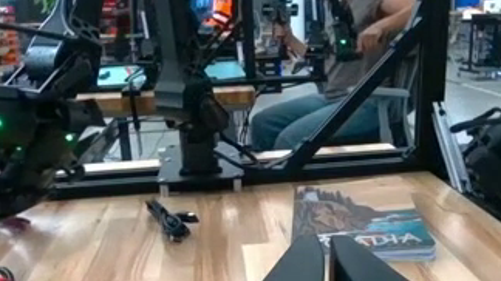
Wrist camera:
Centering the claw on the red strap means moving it 0.275 m to the left and 0.190 m down.
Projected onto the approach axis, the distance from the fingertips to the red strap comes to 0.293 m.
